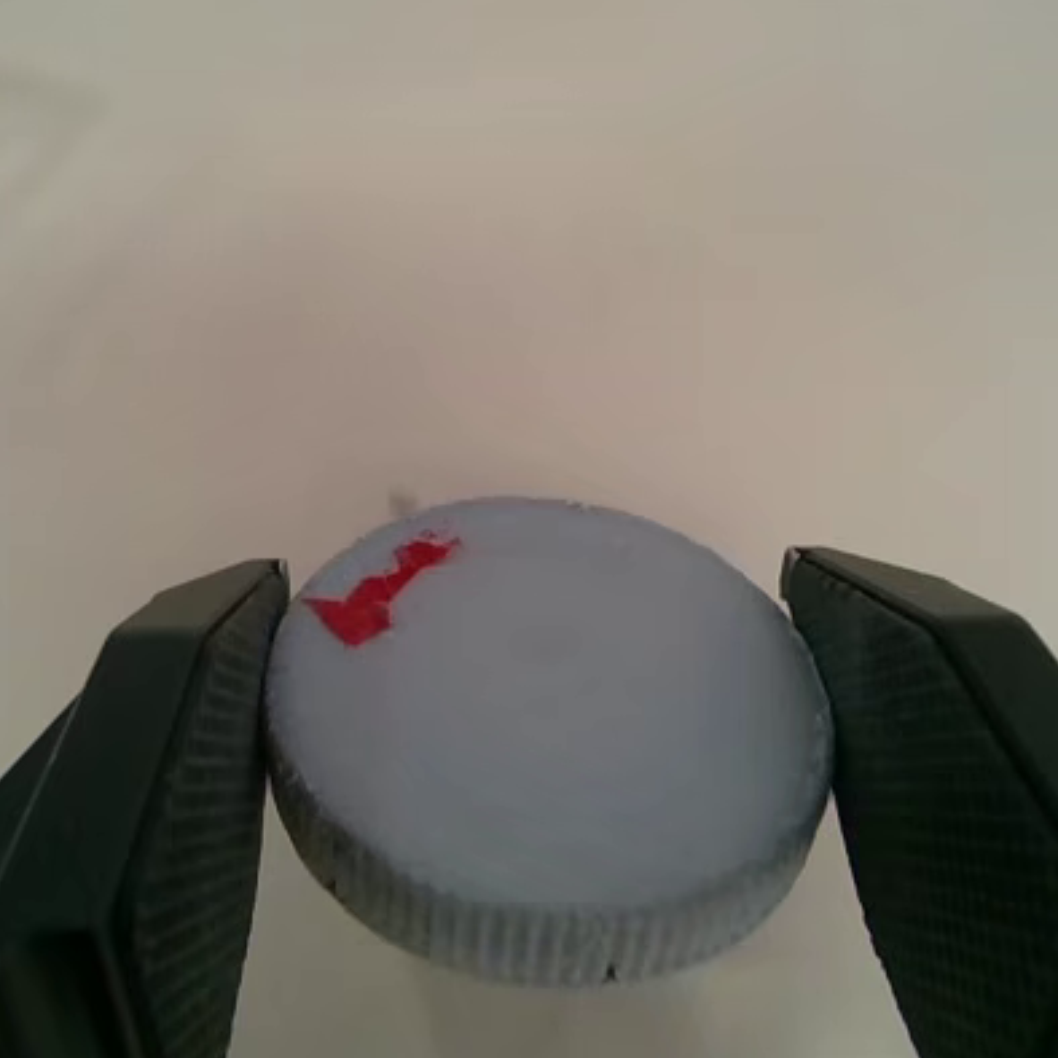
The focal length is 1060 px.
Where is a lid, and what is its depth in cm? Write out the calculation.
Location: (546, 731)
Edge pixels: (266, 721), (831, 764)
Size in the image = √((831 - 266)² + (764 - 721)²) = 567 px
Actual size ≈ 4.4 cm
Depth = focal length × actual size / size in the image = 1060 × 4.4 / 567 = 8.2 cm
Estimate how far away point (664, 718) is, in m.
0.083
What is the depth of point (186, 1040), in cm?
6.5
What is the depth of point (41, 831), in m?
0.061
